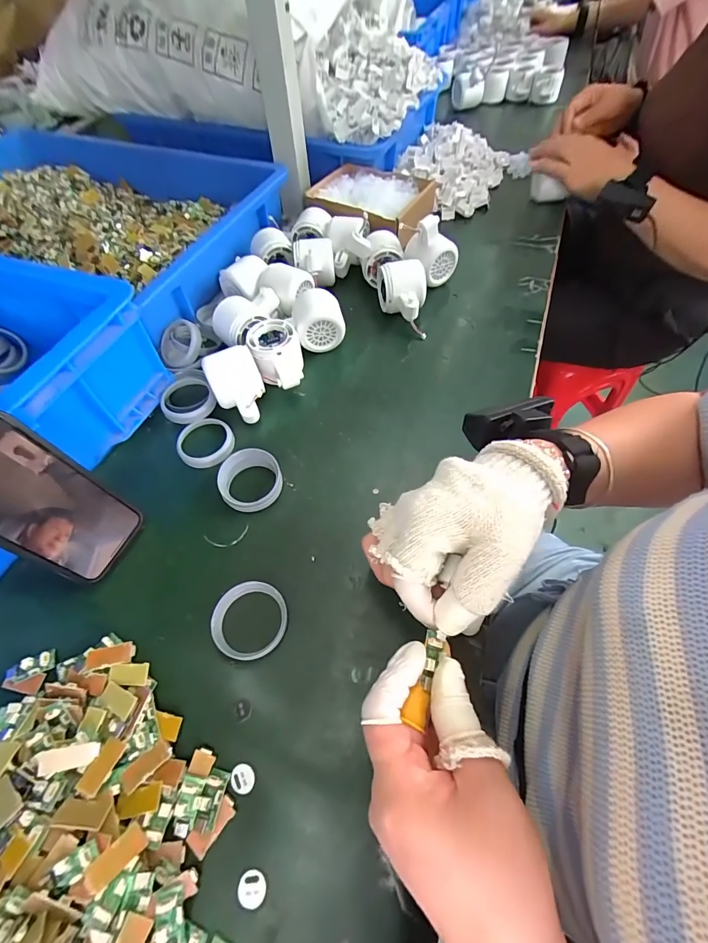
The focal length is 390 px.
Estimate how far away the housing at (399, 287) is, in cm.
48.9
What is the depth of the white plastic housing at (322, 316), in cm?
47.1
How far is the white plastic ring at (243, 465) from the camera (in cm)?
38.1
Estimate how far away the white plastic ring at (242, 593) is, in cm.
31.4
